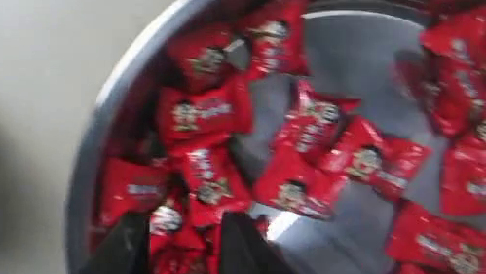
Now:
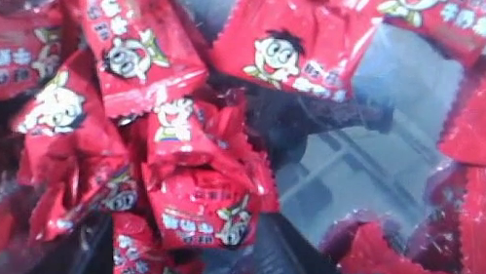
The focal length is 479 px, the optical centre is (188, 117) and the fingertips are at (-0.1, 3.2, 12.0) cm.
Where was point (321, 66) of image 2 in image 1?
[316, 200]
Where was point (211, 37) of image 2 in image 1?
[255, 182]
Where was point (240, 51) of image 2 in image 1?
[271, 190]
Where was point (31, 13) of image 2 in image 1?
[158, 166]
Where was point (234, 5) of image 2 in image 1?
[268, 165]
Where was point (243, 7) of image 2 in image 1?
[274, 166]
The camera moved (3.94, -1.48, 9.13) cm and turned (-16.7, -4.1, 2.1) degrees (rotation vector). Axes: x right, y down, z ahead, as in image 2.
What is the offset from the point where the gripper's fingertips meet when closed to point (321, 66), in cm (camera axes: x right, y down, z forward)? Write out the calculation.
Same point in image 1: (316, 200)
Lens distortion: small
With the camera's turn undone = (316, 200) rotated by (16.7, 4.1, -2.1) degrees = (353, 54)
Shift in x = 353 - 321 = 32 px
Pixels from centre = 353 - 188 = 165 px
Depth = (focal length · move right - pixels from centre · move ahead) / shift = (479 · 3.94 - 165 · 9.13) / 32 = (1887.26 - 1506.45) / 32 = 380.81 / 32 = 11.9 cm
Right of the camera = (x - centre x) · depth / focal length = (321 - 188) · 11.9 / 479 = 3.3 cm
Down from the camera = (y - centre y) · depth / focal length = (66 - 117) · 11.9 / 479 = -1.3 cm
From the fingertips = (right, down, depth) - fingertips = (3.3, -1.3, 11.9) - (-0.1, 3.2, 12.0) = (3.4, -4.5, -0.1) cm
Is that point where the fingertips would close? no
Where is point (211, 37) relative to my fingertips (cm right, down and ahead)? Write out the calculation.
Same point in image 1: (255, 182)
Lens distortion: small
With the camera's turn undone = (255, 182) rotated by (16.7, 4.1, -2.1) degrees = (291, 38)
Shift in x = 291 - 211 = 80 px
Pixels from centre = 291 - 188 = 103 px
Depth = (focal length · move right - pixels from centre · move ahead) / shift = (479 · 3.94 - 103 · 9.13) / 80 = (1887.26 - 940.39) / 80 = 946.87 / 80 = 11.8 cm
Right of the camera = (x - centre x) · depth / focal length = (211 - 188) · 11.8 / 479 = 0.6 cm
Down from the camera = (y - centre y) · depth / focal length = (37 - 117) · 11.8 / 479 = -2.0 cm
From the fingertips = (right, down, depth) - fingertips = (0.6, -2.0, 11.8) - (-0.1, 3.2, 12.0) = (0.7, -5.2, -0.2) cm
Is that point where the fingertips would close? no
